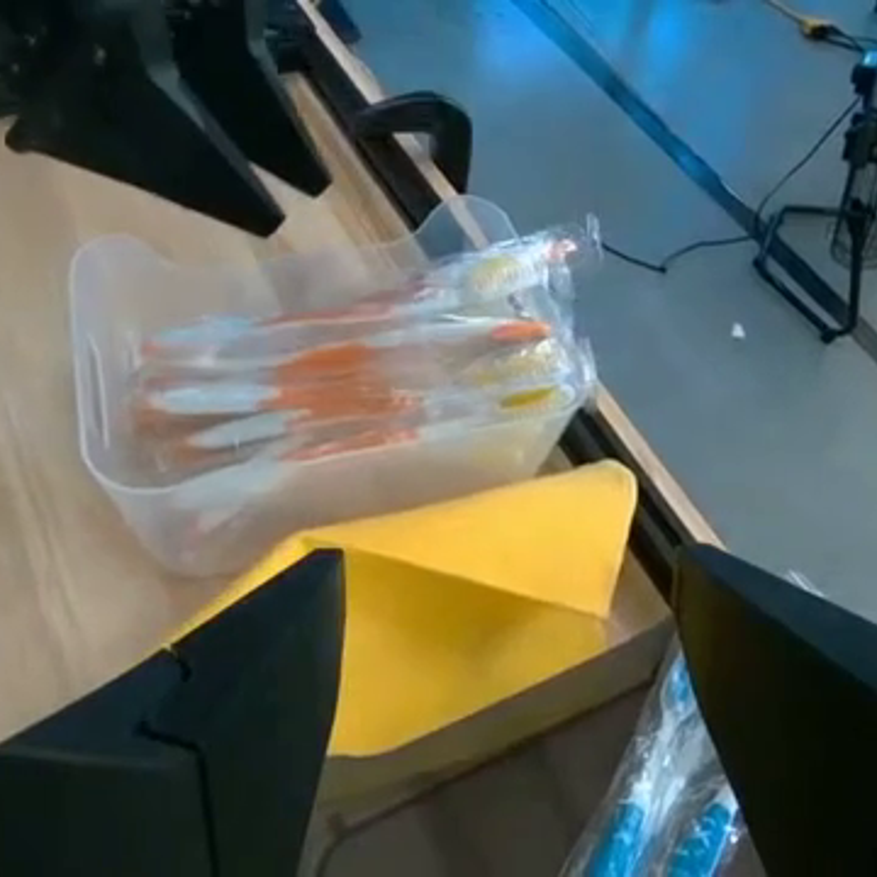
Quick check: fingertips to the yellow cloth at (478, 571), along the approach axis, how far in millimetres? A rough figure will do. Leave out the unit.
176
